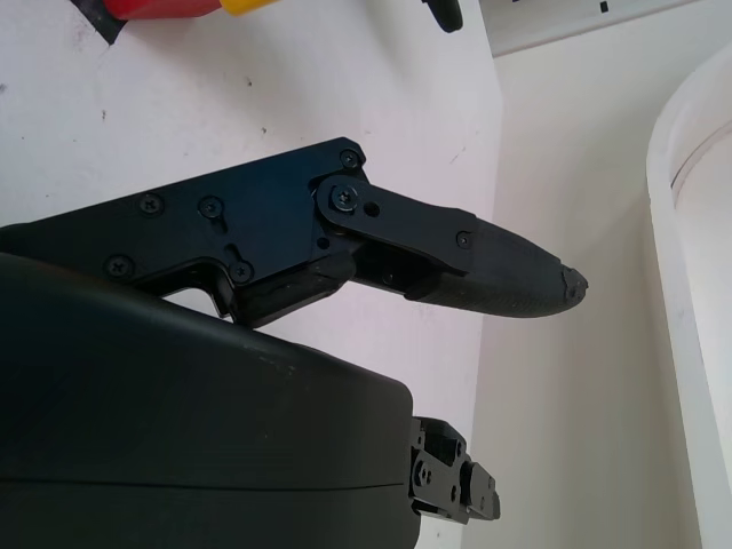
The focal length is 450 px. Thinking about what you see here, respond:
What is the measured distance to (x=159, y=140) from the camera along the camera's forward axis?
7.58 inches

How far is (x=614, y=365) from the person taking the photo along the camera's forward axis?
0.706 m

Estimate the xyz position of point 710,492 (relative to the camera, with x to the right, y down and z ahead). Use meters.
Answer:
(0.398, 0.258, 0.530)

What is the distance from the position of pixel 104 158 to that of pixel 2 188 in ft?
0.122

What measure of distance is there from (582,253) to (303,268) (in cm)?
86.1

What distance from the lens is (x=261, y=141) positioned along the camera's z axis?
254mm

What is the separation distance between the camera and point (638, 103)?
41.08 inches

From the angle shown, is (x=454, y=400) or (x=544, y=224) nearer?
(x=454, y=400)

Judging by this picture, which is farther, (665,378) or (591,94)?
(591,94)

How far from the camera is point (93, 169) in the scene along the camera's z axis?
0.166 meters

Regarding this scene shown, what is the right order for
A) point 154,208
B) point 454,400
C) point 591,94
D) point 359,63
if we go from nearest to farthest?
point 154,208 → point 359,63 → point 454,400 → point 591,94

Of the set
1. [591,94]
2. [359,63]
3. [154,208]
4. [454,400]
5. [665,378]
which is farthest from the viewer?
[591,94]

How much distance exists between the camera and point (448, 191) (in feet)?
1.888

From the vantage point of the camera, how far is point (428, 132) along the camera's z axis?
1.697 ft

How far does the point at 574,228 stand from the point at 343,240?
0.895 meters

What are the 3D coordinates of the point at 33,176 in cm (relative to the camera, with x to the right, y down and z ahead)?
(-11.3, -3.3, 14.8)

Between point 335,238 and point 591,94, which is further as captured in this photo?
point 591,94

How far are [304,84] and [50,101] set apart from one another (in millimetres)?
170

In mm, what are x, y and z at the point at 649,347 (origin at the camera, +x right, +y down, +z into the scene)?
(434, 114, 708)

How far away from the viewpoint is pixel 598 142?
3.300 feet

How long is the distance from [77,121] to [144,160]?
28 mm

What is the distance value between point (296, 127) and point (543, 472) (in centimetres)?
60.5

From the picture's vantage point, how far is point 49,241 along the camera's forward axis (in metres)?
0.069
